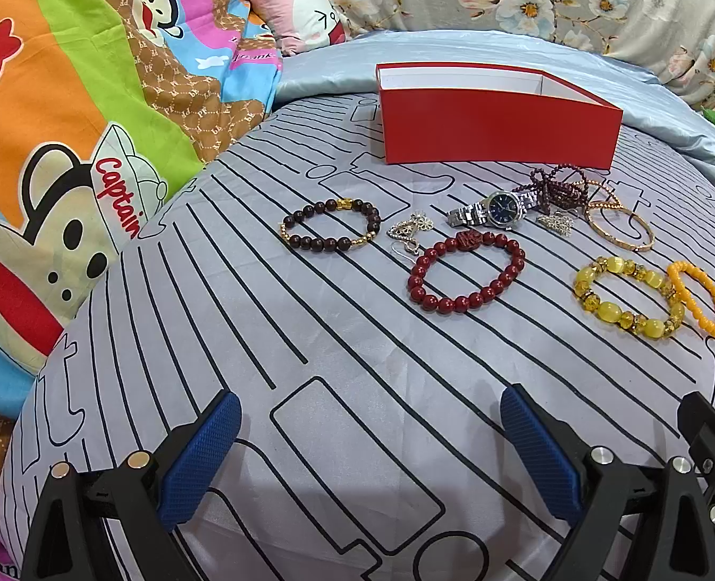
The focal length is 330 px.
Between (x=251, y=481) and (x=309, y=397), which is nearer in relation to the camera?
(x=251, y=481)

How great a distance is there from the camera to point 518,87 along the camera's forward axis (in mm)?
342

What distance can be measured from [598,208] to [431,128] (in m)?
0.15

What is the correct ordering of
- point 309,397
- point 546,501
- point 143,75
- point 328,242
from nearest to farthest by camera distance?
point 546,501 < point 309,397 < point 328,242 < point 143,75

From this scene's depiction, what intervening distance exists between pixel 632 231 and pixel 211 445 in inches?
11.19

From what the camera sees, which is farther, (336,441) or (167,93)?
(167,93)

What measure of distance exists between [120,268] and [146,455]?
0.21 m

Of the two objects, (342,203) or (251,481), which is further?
(342,203)

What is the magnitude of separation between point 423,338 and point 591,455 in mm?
93

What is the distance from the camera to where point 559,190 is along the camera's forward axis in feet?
0.65

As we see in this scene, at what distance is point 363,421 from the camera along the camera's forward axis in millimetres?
122

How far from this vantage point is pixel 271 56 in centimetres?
52.7

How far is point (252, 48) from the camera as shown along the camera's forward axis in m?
0.57

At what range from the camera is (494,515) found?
0.09 meters

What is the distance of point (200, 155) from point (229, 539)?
1.488 feet

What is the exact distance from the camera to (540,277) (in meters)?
0.16

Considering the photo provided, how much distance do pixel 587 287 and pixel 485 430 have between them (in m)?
0.10

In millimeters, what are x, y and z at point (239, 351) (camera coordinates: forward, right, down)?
(153, -58, 30)

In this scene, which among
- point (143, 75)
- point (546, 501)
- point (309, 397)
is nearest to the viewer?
point (546, 501)

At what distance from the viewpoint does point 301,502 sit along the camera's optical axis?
0.10 meters

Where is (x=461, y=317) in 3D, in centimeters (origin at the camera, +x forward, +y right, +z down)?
(15.2, 5.0, 1.3)

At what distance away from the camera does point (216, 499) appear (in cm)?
10.2

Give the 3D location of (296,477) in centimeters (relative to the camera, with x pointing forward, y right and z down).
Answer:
(10.9, -2.4, 7.1)
